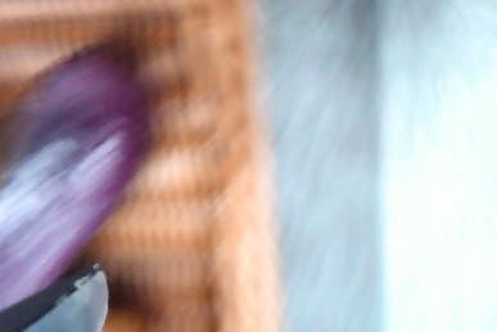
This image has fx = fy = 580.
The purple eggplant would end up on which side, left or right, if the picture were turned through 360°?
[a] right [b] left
b
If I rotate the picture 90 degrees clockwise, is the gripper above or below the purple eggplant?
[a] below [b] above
a
